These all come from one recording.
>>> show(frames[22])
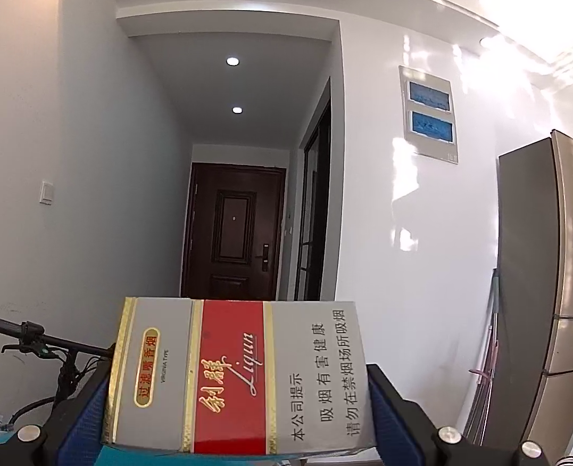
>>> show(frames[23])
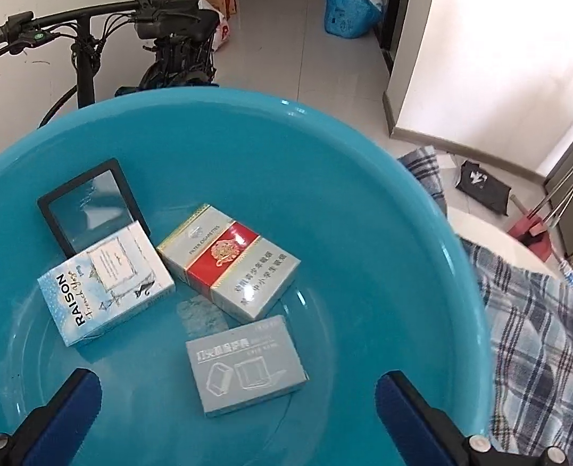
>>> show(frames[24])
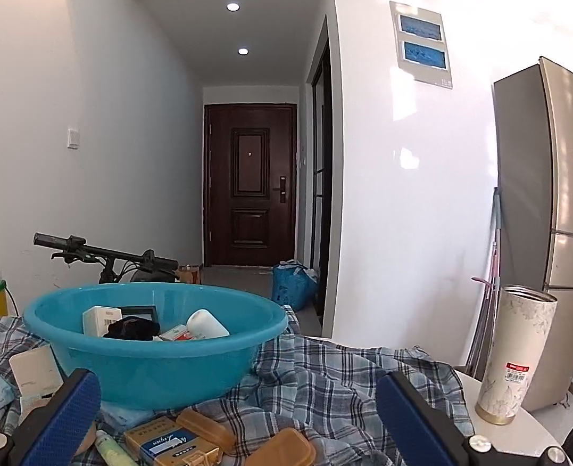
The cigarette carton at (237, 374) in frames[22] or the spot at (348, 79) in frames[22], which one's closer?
the cigarette carton at (237, 374) in frames[22]
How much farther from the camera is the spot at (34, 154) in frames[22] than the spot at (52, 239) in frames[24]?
0.25 metres
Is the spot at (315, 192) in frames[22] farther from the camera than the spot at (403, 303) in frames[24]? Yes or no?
yes
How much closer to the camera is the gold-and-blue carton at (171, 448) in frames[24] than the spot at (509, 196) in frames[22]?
1.23 metres
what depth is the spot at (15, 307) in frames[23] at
approximately 0.18 metres
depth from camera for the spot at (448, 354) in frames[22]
approximately 1.47 metres
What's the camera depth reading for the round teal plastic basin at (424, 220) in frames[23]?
approximately 0.16 metres
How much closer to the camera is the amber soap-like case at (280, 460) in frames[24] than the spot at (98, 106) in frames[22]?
1.22 metres
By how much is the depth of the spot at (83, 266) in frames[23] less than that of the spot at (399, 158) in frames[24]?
1.37 metres
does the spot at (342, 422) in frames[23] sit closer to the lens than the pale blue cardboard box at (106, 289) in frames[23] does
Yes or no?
yes
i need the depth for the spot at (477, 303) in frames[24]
approximately 1.67 metres
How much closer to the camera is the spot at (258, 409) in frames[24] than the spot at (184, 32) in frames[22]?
1.43 metres
